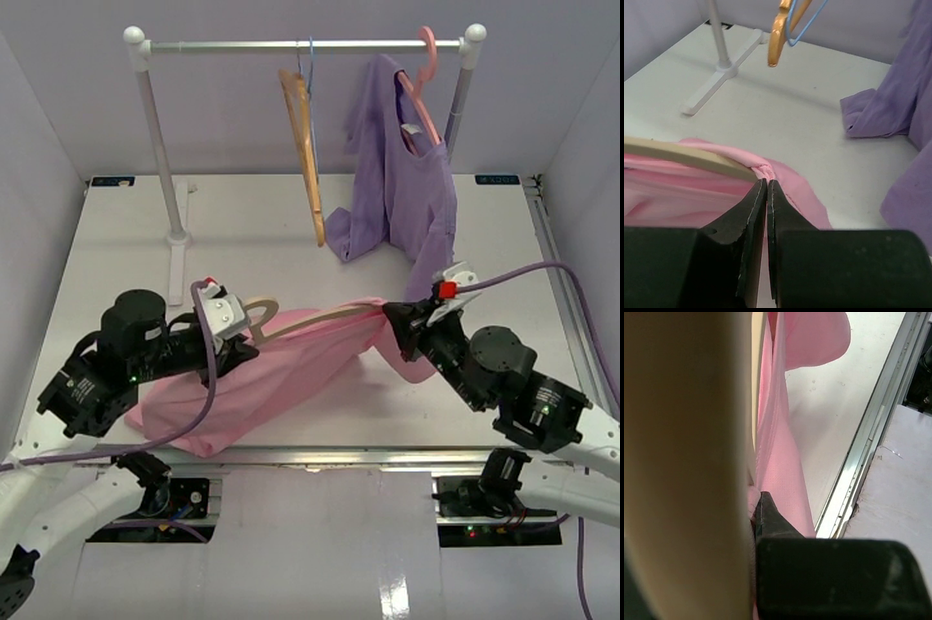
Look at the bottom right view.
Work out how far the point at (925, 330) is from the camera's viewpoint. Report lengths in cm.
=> 52.4
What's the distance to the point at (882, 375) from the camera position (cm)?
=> 48.9
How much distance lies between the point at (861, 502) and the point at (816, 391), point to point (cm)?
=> 21.7
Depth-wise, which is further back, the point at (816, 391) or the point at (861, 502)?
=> point at (816, 391)
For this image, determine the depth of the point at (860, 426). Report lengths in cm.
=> 45.6
